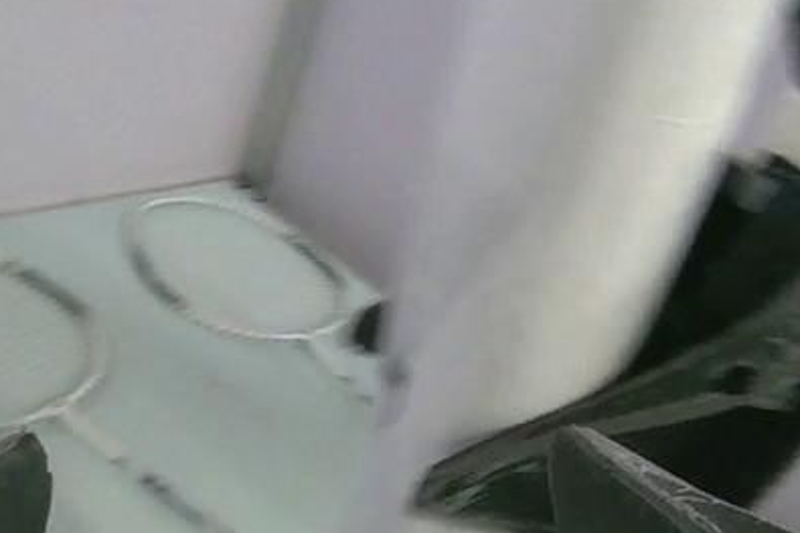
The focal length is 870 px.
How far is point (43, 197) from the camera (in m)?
0.84
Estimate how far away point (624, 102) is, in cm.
18.0
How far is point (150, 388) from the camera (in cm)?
66.1
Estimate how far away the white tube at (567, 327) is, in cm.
22.1
